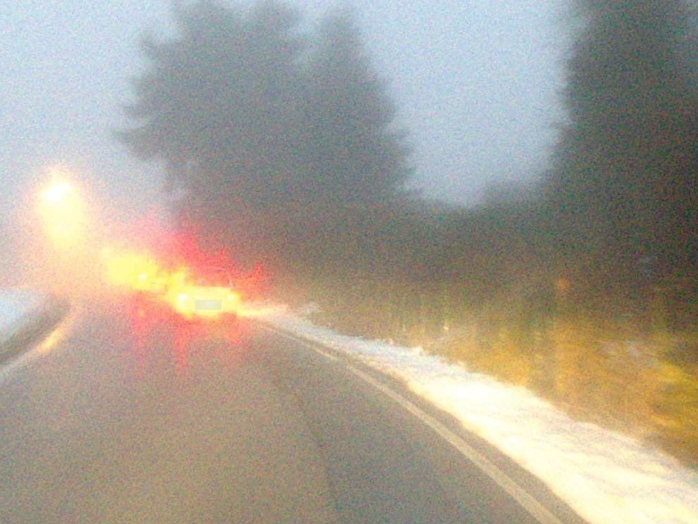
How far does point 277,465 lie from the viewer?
335 inches

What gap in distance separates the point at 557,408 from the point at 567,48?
16.4ft

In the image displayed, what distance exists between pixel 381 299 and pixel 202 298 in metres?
5.93

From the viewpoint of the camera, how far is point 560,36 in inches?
577

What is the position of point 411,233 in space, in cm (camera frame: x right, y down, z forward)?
(177, -77, 3254)

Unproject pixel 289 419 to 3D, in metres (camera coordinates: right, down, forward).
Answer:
(-0.57, 1.43, 10.98)

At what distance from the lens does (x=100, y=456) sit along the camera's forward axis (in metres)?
9.05

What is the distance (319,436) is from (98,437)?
1873mm

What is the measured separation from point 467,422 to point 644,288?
6.56 ft

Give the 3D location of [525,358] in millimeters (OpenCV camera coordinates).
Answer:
(2085, 1073, 13563)

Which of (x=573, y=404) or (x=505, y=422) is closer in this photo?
(x=505, y=422)

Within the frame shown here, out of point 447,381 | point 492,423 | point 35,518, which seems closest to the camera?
point 35,518

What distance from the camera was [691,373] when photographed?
8775 mm

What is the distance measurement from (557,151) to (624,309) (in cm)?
292

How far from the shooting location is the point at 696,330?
8.39 meters

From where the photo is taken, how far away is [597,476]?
7.82 m

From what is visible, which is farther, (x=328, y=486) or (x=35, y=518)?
(x=328, y=486)

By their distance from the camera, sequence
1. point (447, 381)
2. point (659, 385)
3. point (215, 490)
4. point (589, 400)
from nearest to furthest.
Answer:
point (215, 490) < point (659, 385) < point (589, 400) < point (447, 381)

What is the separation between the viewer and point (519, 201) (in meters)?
32.0

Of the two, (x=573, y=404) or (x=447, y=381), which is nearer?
(x=573, y=404)

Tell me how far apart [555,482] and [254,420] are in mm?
3800

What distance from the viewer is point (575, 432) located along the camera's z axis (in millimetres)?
10053

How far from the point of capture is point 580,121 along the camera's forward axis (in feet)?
47.7
